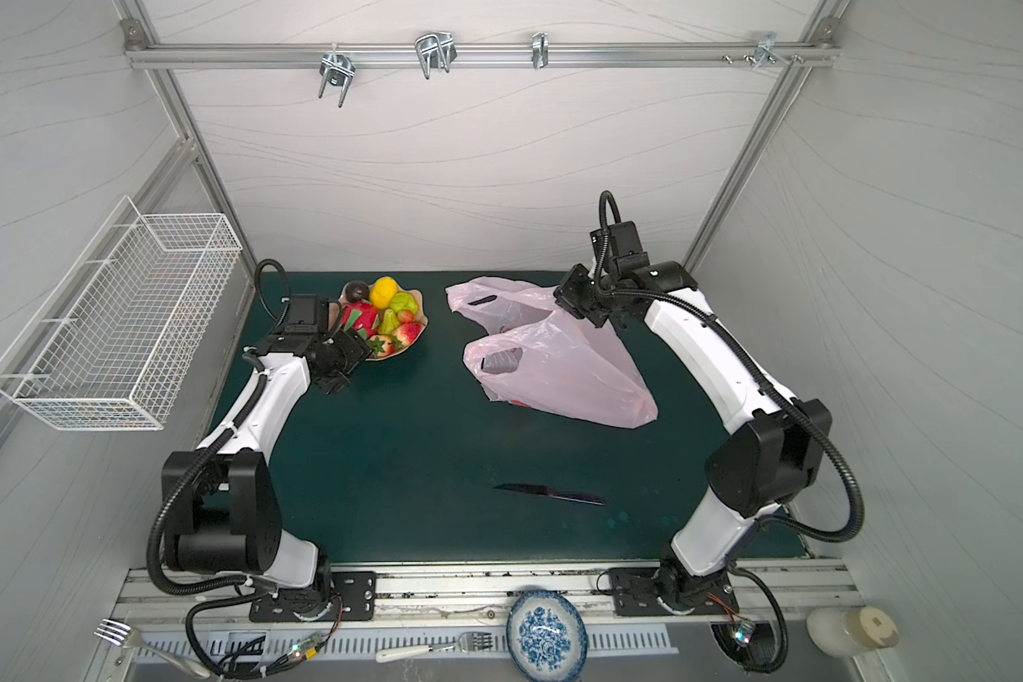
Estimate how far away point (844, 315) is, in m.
0.801
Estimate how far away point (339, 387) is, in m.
0.809
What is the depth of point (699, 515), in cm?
60.5
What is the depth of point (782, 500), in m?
0.520
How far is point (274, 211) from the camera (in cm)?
111.6
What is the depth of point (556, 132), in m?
0.966
